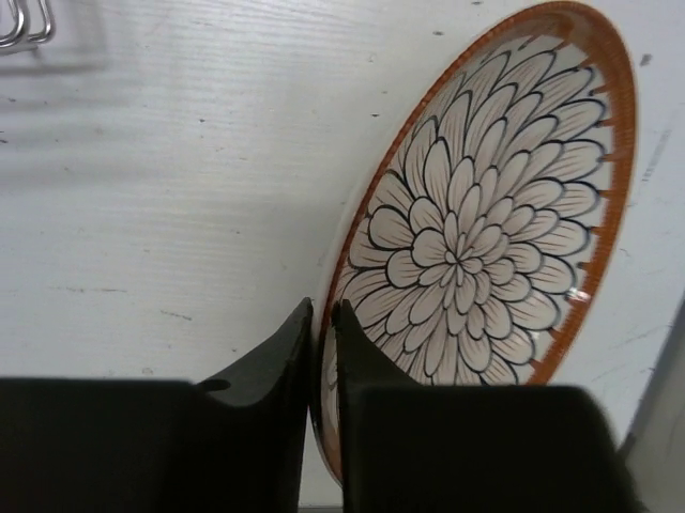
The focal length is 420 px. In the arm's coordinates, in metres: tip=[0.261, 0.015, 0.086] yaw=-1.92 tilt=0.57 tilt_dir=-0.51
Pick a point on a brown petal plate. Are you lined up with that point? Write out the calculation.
Brown petal plate: at (486, 231)
Where the gripper would land: (316, 246)
Error right in the image ≈ 0.083 m
Error up in the image ≈ 0.013 m
Image right, in the arm's axes = (cos(yaw), sin(yaw)) = (cos(-1.92), sin(-1.92)) = (-0.342, -0.940)
Image up, in the arm's axes = (-sin(yaw), cos(yaw)) = (0.940, -0.342)
Move = error right × image right + error up × image up = 0.083 × (-0.342, -0.940) + 0.013 × (0.940, -0.342) = (-0.016, -0.082) m
Goal = tip + move = (0.261, 0.015) + (-0.016, -0.082) = (0.245, -0.067) m
Length of the move = √((-0.016)² + (-0.082)²) = 0.084 m
Lined up (within 0.02 m)? 0.084 ≥ 0.02, so no
